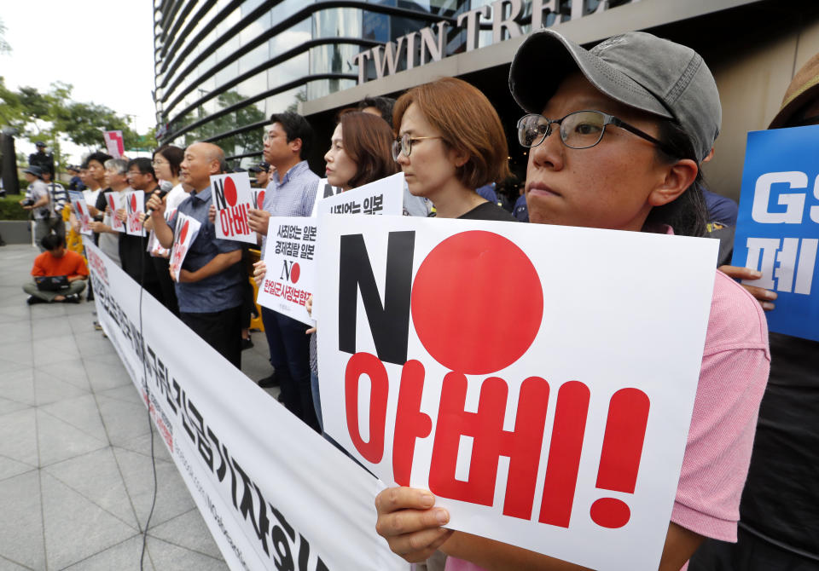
How long would the black-framed eyeglasses @ (576, 129) be if I held it up to a ruler? Report lengths in inches. Digits only.
Answer:
6.3
I want to know how far the black-framed eyeglasses @ (576, 129) is from the gray baseball cap @ (624, 77). Report lengths in inches. Digits only.
Answer:
2.6
Give me the range from the camera to the gray baseball cap @ (624, 77). Report lengths in inches. Digits only.
Answer:
19.8
